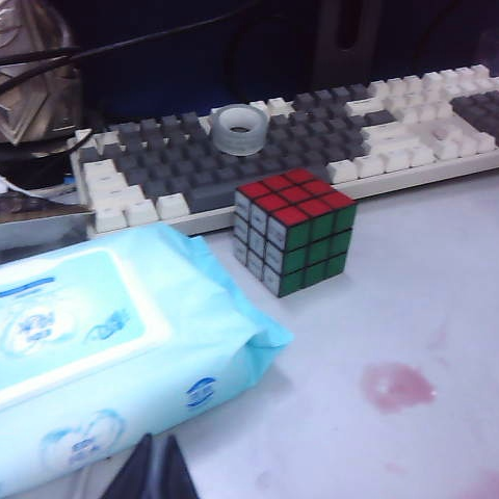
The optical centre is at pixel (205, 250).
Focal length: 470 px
Please report the offset of the tape roll from the fingertips as a signed x, y, z triple in cm along the camera axes x right, y down, z forward.
3.9, -14.4, 31.9

